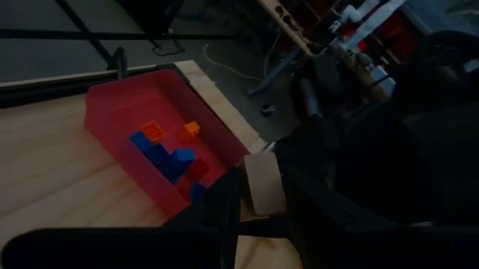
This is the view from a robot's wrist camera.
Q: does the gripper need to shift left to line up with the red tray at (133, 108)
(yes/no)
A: yes
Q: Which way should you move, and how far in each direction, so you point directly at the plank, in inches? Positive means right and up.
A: (-0.1, 0.3)
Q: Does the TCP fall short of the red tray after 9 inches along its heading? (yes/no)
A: yes
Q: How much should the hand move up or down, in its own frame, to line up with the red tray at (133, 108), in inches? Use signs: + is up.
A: -1.9
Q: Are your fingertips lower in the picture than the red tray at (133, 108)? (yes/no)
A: yes
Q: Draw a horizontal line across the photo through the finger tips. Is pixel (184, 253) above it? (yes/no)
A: no
